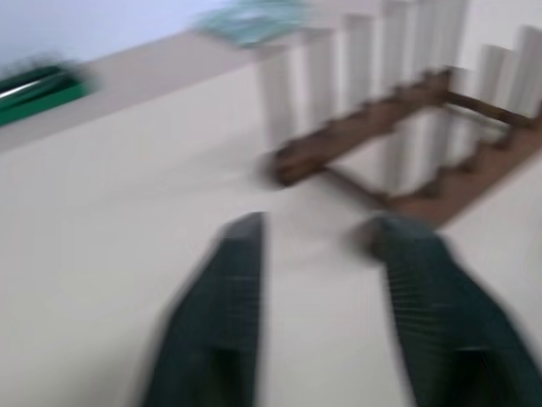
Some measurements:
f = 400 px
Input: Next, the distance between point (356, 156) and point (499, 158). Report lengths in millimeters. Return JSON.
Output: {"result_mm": 96}
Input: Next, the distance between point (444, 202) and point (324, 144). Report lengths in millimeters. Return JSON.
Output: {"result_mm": 95}
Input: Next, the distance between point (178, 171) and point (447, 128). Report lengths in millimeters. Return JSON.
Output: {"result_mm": 207}
